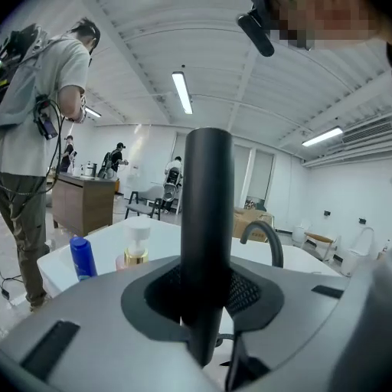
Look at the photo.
Figure out whether pixel 97,155 or pixel 206,111 is nearer the camera.
Answer:
That's pixel 206,111.
Tell me the distance from the viewpoint to pixel 106,117.
Answer:
Roughly 3.40 m from the viewpoint.
How far off is pixel 270,142 from whoever took this picture?
Answer:
3.21 m.
